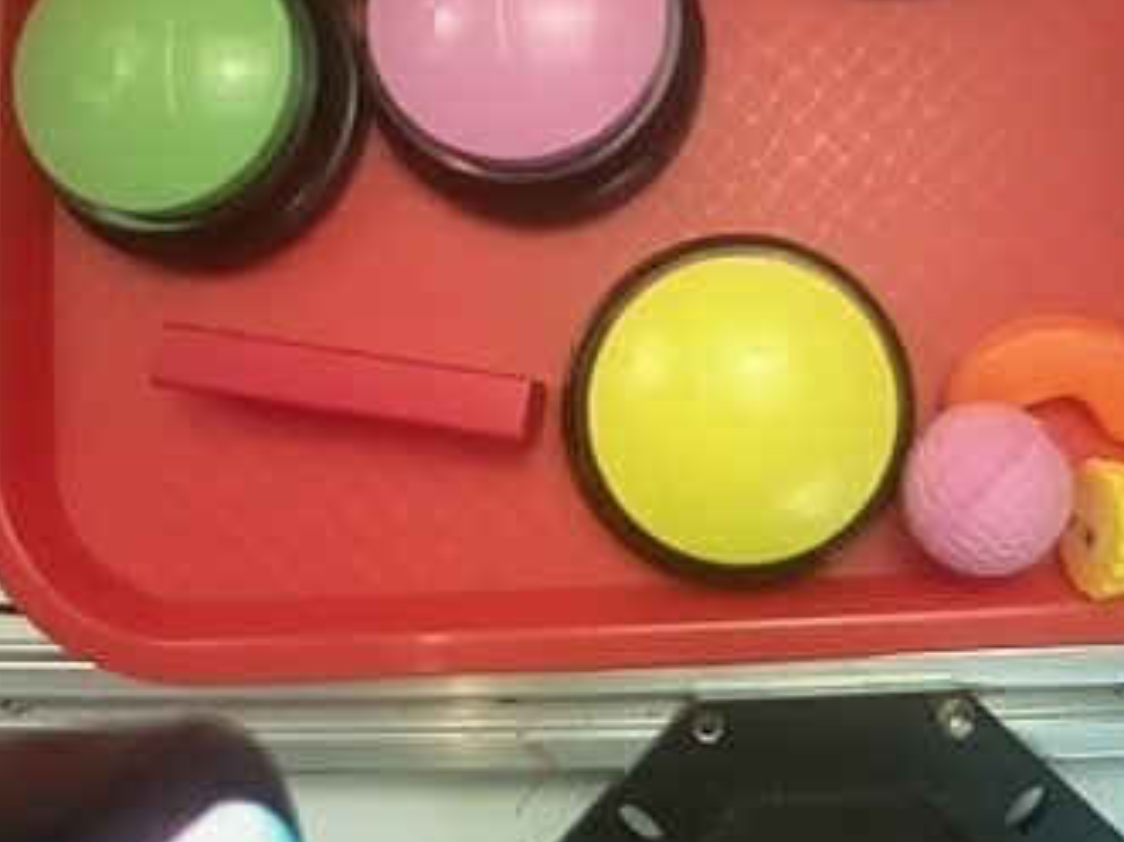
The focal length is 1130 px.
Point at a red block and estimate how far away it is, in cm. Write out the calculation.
Pixel: (351, 385)
Edges: (154, 354), (536, 413)
Size in pixels = sqrt((536 - 154)^2 + (413 - 354)^2) = 387 px
Physical size: about 9.4 cm
Distance from the camera = focal length * physical size / size in pixels = 1130 * 9.4 / 387 = 27.4 cm
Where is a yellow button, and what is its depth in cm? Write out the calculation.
Pixel: (738, 398)
Edges: (568, 410), (908, 410)
Size in pixels = 908 - 568 = 340 px
Physical size: about 7.7 cm
Distance from the camera = focal length * physical size / size in pixels = 1130 * 7.7 / 340 = 25.6 cm
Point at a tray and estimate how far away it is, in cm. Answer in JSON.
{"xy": [1061, 208], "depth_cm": 28.5}
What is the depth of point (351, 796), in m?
0.28
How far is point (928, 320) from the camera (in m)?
0.28
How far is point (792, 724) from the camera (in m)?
0.26
